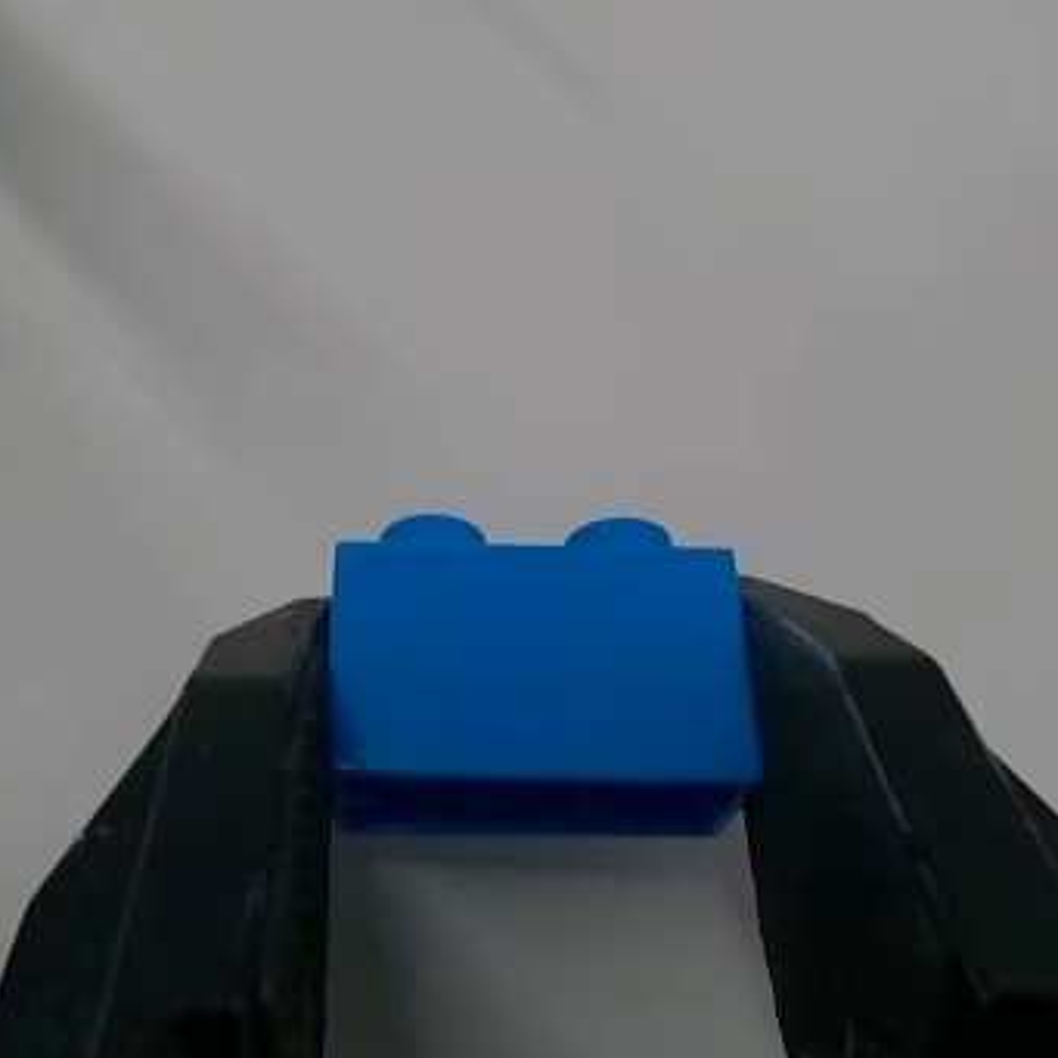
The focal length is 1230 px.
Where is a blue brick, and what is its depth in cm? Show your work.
Location: (541, 662)
Edges: (546, 544), (546, 833)
Span in the image = 833 - 544 = 289 px
True span ≈ 2.1 cm
Depth = focal length * true span / span in the image = 1230 * 2.1 / 289 = 8.9 cm
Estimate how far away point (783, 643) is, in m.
0.08
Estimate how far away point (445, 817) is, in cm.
9.0
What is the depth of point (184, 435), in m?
0.13
